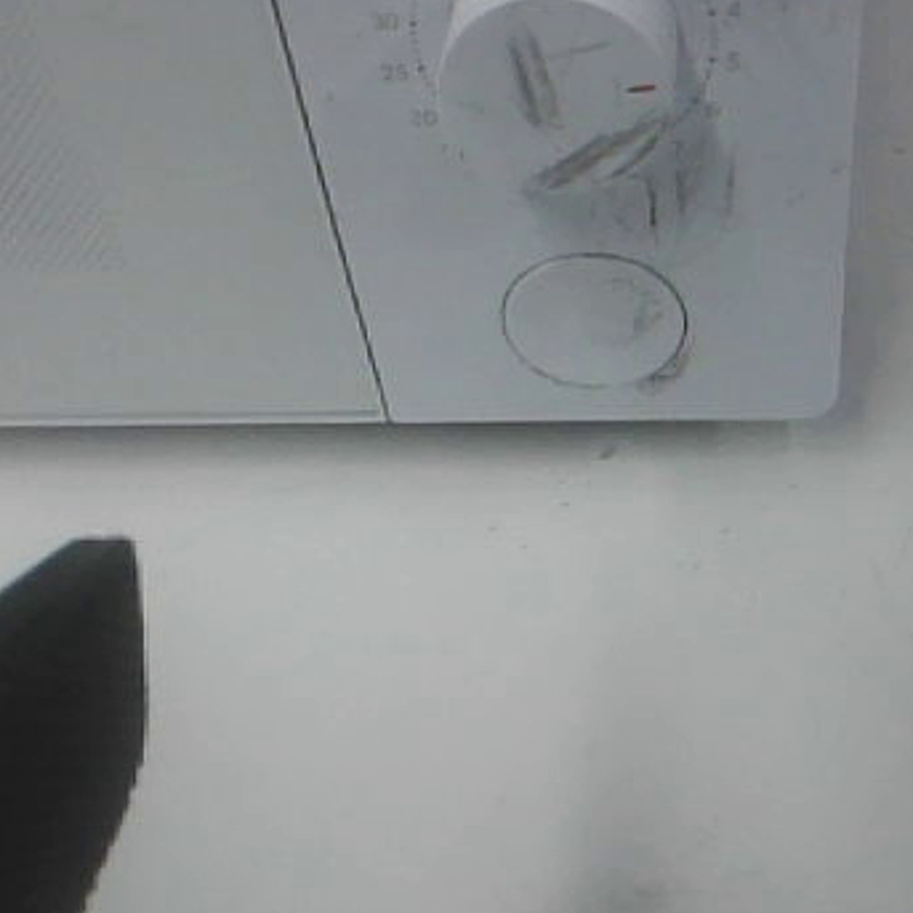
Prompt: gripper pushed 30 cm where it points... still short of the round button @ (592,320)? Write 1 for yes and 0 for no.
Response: 0

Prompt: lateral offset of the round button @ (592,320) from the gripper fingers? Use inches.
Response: Right by 0.5 in.

